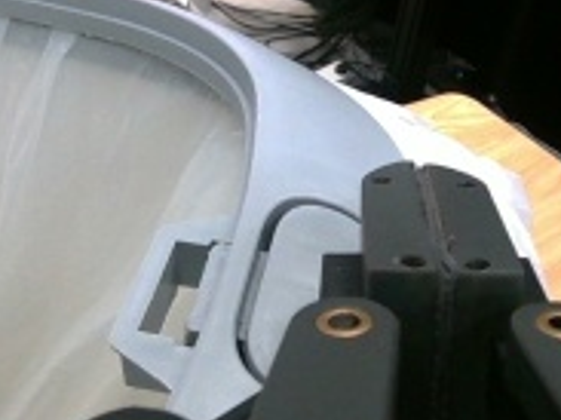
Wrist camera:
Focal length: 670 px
Query: What depth would a depth sensor at the camera report for the spot at pixel 556,32?
Result: Around 1.34 meters.
Query: Estimate the distance between the camera and the spot at pixel 516,102.
Result: Around 1.49 meters.
Query: So how far away from us is the spot at pixel 476,96 in this picture?
Result: Around 1.59 meters.
